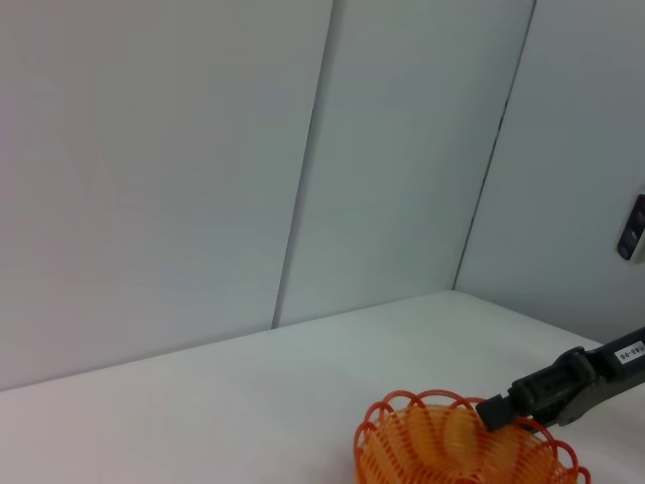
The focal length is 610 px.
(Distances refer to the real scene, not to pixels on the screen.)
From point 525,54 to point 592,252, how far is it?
0.972ft

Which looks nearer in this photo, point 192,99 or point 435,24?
point 192,99

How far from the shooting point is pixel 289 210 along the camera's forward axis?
59.0 cm

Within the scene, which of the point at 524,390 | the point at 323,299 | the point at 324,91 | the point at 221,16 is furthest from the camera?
the point at 323,299

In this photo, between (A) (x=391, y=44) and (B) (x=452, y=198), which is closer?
(A) (x=391, y=44)

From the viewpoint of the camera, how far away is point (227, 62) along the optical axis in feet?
1.570

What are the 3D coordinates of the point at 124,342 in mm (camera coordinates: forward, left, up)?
(482, 149, -76)

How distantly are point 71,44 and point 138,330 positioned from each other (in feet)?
0.721

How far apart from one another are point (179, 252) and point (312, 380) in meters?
0.157

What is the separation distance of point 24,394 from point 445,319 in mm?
521

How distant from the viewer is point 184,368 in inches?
19.64

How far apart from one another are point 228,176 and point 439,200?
0.398 metres

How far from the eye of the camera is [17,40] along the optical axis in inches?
14.00

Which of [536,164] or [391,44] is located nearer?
[391,44]

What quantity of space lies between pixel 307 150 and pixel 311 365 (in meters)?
0.202

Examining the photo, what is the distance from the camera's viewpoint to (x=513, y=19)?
2.758 feet

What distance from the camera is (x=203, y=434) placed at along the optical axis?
0.413 metres

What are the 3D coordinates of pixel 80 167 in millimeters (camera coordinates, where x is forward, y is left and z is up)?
(410, 156, 51)

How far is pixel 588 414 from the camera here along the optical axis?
580 millimetres

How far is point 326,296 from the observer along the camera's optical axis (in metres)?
0.684

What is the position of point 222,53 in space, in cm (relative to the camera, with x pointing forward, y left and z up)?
(47.2, 7.1, 14.6)

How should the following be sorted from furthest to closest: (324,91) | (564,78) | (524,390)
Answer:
(564,78) → (324,91) → (524,390)

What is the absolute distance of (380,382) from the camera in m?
0.553
